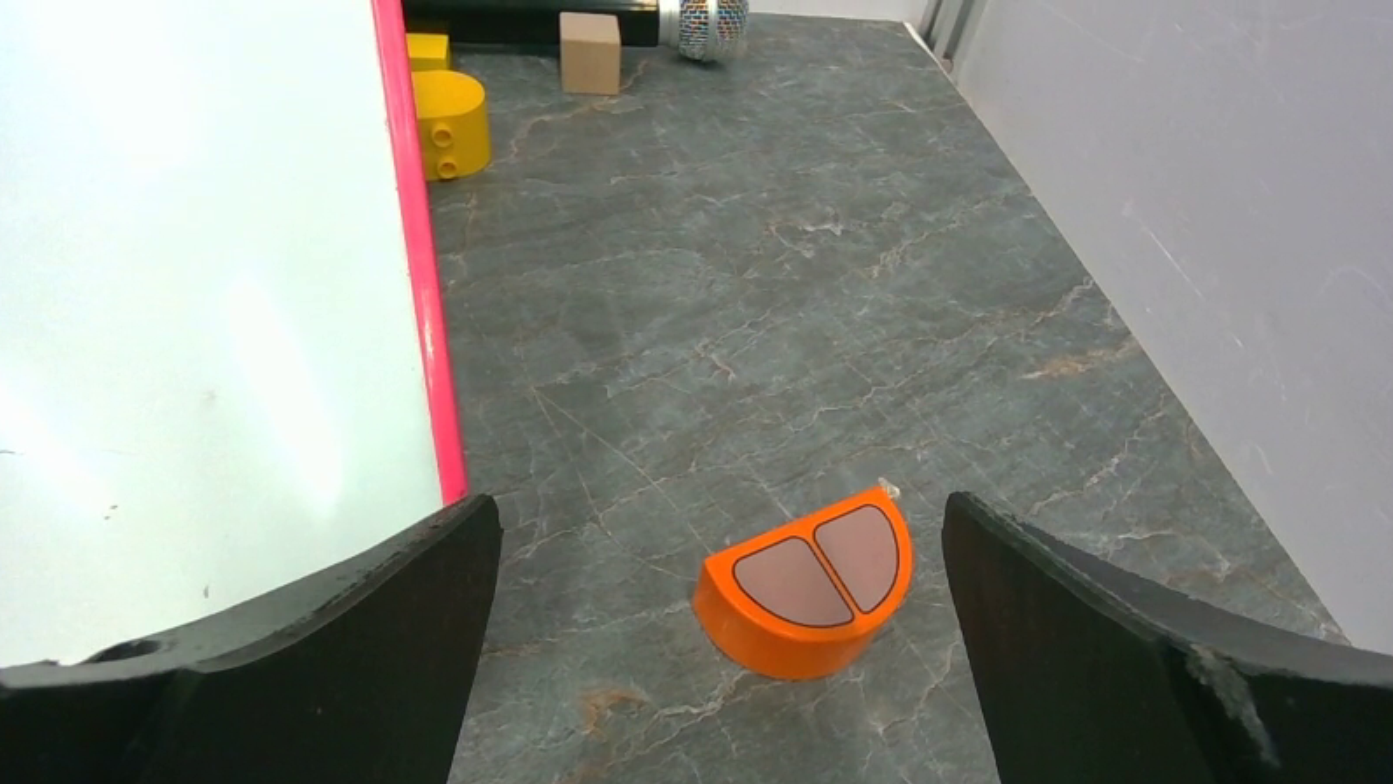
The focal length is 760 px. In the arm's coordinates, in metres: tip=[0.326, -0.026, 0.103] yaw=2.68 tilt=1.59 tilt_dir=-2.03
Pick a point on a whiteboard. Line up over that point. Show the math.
Whiteboard: at (216, 424)
Going straight down, the gripper lands at: (678, 688)
Error right in the image ≈ -0.110 m
Error up in the image ≈ 0.023 m
Image right, in the arm's axes = (cos(yaw), sin(yaw)) = (cos(2.68), sin(2.68)) = (-0.895, 0.445)
Image up, in the arm's axes = (-sin(yaw), cos(yaw)) = (-0.445, -0.895)
Move = error right × image right + error up × image up = -0.110 × (-0.895, 0.445) + 0.023 × (-0.445, -0.895) = (0.088, -0.070) m
New position = tip + move = (0.326, -0.026) + (0.088, -0.070) = (0.414, -0.096) m
Length of the move = √(0.088² + (-0.070)²) = 0.112 m
Lined up before the move (within 0.02 m)? 0.112 ≥ 0.02, so no
